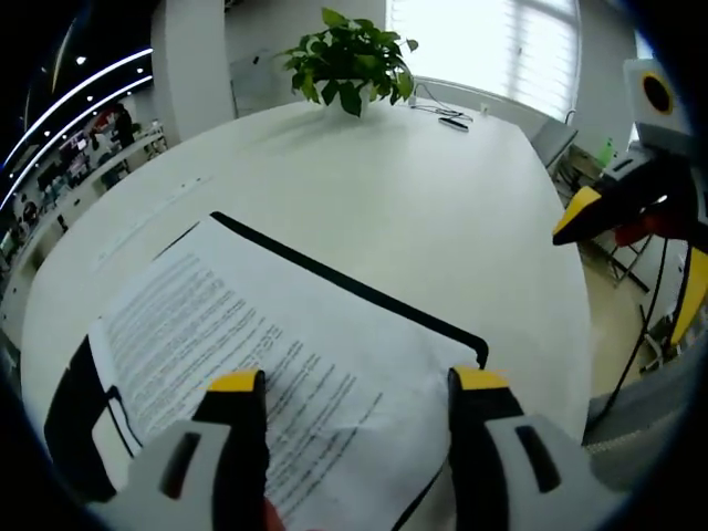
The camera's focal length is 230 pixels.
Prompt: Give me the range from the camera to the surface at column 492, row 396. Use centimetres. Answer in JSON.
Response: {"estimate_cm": 7}

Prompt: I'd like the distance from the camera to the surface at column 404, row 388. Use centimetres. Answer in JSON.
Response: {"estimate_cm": 11}

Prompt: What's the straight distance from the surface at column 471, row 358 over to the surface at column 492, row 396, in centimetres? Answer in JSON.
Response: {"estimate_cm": 6}

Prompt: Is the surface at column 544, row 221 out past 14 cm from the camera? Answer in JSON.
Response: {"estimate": true}

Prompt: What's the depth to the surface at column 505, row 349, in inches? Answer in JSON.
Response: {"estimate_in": 5}

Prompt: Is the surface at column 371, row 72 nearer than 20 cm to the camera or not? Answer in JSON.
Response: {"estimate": false}

